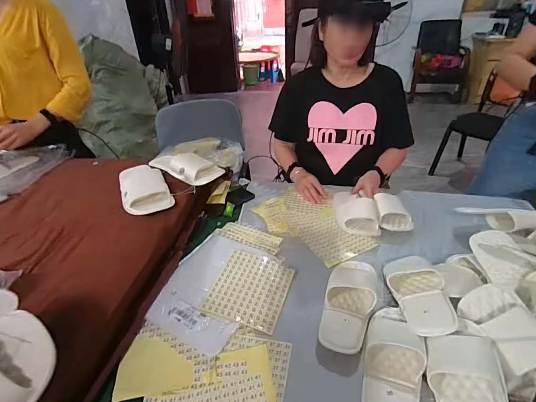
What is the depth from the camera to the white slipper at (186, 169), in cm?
93.5
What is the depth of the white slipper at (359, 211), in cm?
90.0
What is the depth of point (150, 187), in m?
0.824
